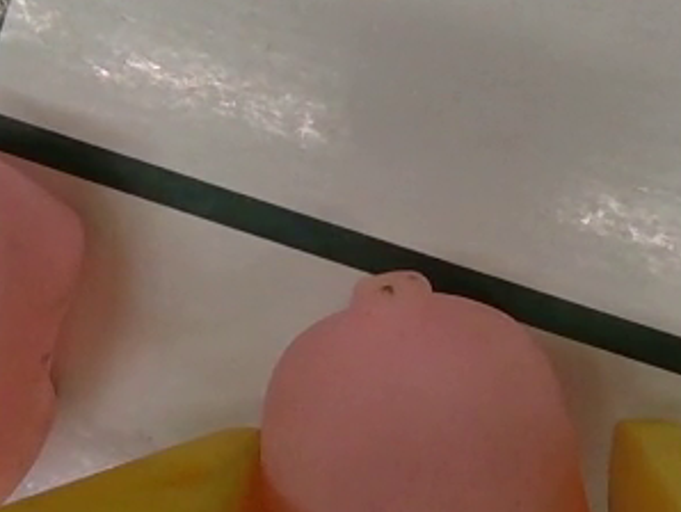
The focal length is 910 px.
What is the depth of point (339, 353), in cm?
8.3
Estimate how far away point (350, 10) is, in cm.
10.0
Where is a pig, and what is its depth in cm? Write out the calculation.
Position in the image: (423, 494)
Endpoints: (263, 475), (581, 475)
Size in the image = 581 - 263 = 318 px
Real size ≈ 2.9 cm
Distance from the camera = focal length * real size / size in the image = 910 * 2.9 / 318 = 8.3 cm
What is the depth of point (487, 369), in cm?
8.2
